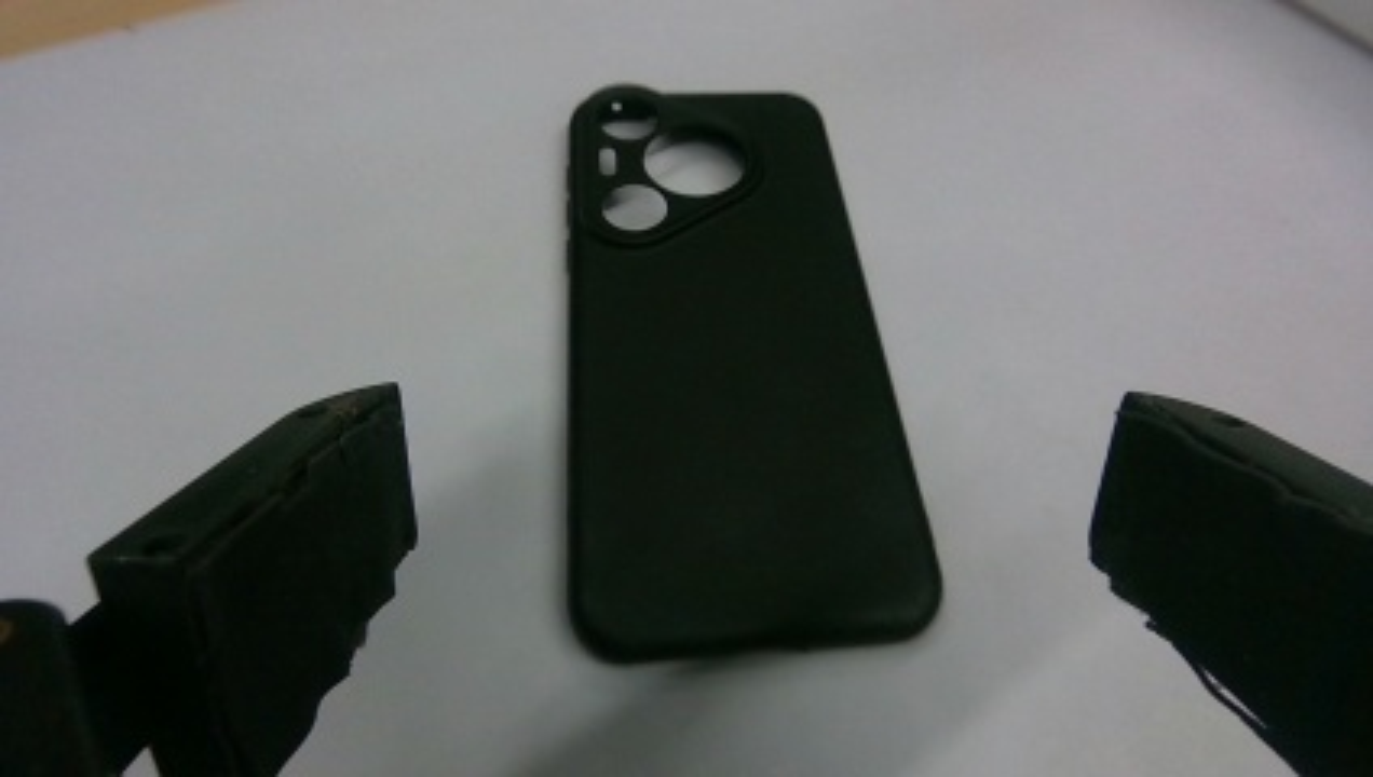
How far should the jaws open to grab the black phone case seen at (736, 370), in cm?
It's about 7.8 centimetres across.
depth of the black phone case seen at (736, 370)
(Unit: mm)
The depth is 170 millimetres.
